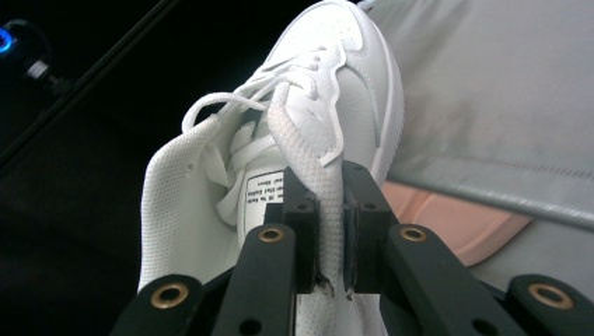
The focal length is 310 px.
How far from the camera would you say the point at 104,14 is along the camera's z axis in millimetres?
929

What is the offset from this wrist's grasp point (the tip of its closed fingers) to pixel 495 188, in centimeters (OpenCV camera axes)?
(9.9, 0.5, 5.2)

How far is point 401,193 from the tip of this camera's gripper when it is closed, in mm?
298

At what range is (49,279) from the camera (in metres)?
0.904

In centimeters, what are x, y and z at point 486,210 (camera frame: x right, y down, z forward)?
(19.3, 4.4, 30.6)

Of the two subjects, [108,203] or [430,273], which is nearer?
[430,273]

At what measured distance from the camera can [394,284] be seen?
0.219ft

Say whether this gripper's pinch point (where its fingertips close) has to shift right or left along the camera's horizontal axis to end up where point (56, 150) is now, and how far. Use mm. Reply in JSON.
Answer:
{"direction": "left", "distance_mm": 718}

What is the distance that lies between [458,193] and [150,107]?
3.528 feet

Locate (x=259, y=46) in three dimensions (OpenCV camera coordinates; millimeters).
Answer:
(-145, -479, 1206)

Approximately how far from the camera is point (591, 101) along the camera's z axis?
172 millimetres

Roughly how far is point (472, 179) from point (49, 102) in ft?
3.593

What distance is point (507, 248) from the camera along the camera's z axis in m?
0.304

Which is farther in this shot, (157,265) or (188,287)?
(157,265)

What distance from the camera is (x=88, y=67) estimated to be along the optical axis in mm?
927

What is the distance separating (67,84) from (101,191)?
13.09 inches

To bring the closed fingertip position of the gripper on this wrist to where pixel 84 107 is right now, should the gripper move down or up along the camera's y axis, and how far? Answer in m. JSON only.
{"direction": "up", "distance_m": 0.192}

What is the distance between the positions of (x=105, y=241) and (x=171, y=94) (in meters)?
0.539

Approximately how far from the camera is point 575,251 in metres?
0.270

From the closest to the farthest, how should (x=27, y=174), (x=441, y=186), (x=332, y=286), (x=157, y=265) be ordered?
(x=332, y=286), (x=157, y=265), (x=441, y=186), (x=27, y=174)

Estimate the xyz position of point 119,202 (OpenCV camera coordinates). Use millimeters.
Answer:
(-589, 116, 1009)

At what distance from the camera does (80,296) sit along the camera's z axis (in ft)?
3.145

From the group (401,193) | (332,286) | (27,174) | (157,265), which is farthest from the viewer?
(27,174)

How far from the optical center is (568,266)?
0.267 metres

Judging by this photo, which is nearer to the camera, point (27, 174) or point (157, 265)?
point (157, 265)

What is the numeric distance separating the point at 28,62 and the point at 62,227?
1.580ft

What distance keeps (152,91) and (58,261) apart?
1.968ft
